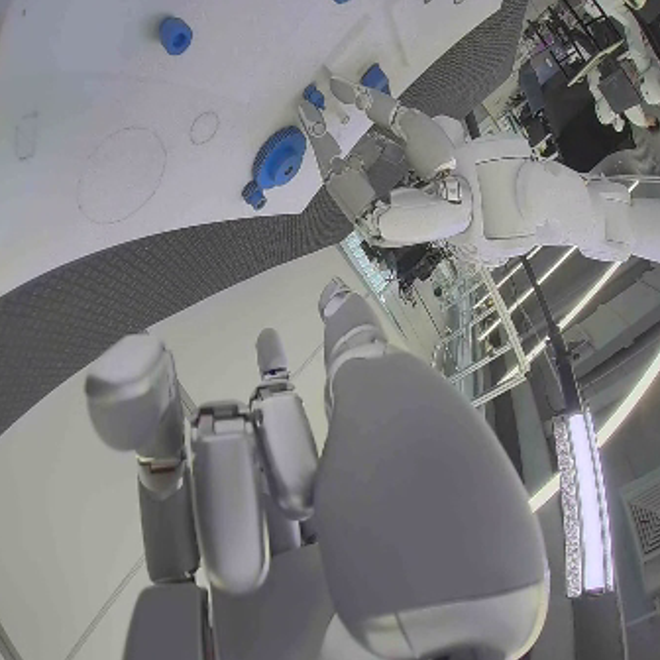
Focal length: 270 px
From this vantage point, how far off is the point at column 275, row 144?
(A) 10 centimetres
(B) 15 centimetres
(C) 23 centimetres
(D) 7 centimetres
(C) 23 centimetres
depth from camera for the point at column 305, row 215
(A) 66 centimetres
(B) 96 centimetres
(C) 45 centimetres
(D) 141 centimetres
(C) 45 centimetres
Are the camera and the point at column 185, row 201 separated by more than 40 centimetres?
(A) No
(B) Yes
(A) No
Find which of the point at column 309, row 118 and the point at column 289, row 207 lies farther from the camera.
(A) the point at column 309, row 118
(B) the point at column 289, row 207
(B) the point at column 289, row 207
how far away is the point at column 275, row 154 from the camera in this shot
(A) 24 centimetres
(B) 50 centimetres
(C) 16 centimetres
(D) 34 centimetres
(A) 24 centimetres
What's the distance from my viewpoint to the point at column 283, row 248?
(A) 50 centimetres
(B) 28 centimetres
(A) 50 centimetres
